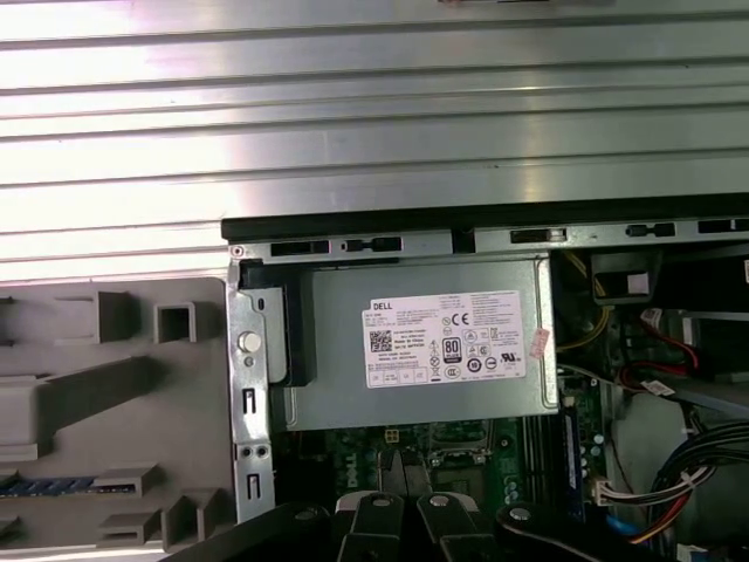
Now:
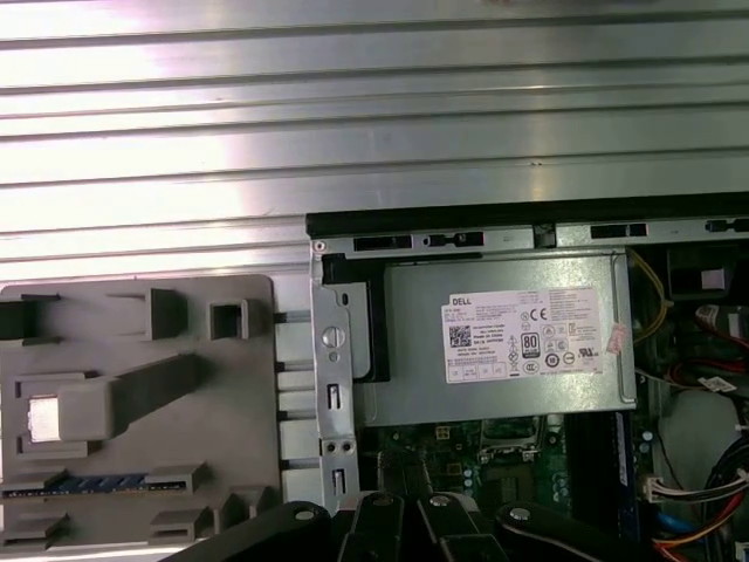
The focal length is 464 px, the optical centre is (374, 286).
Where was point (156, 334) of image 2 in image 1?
[104, 337]
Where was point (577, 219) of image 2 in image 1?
[496, 224]
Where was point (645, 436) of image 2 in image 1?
[596, 439]
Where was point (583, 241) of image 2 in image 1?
[503, 246]
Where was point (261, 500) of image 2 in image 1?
[211, 502]
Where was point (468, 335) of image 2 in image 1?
[389, 340]
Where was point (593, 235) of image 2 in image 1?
[513, 240]
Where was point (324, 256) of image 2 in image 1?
[242, 262]
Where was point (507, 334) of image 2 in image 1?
[428, 339]
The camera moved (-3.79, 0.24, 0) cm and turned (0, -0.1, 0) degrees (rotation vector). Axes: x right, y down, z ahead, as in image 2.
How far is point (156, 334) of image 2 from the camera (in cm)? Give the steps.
In image 1: (104, 337)
Lens distortion: small
Without the rotation = (104, 337) rotated by (0, 0.1, 0) degrees = (105, 337)
Shift in x = 105 − 156 = -51 px
Pixels from centre = 105 − 374 = -269 px
Depth = (focal length × move right − pixels from centre × move ahead) / shift = (464 × (-3.79) − (-269) × 0) / (-51) = (-1758.56 − 0) / (-51) = -1758.56 / (-51) = 34.5 cm
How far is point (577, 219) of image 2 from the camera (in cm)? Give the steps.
In image 1: (496, 224)
Lens distortion: small
Without the rotation = (496, 224) rotated by (0, 0.1, 0) degrees = (497, 224)
Shift in x = 497 − 577 = -80 px
Pixels from centre = 497 − 374 = 123 px
Depth = (focal length × move right − pixels from centre × move ahead) / shift = (464 × (-3.79) − 123 × 0) / (-80) = (-1758.56 − 0) / (-80) = -1758.56 / (-80) = 22.0 cm
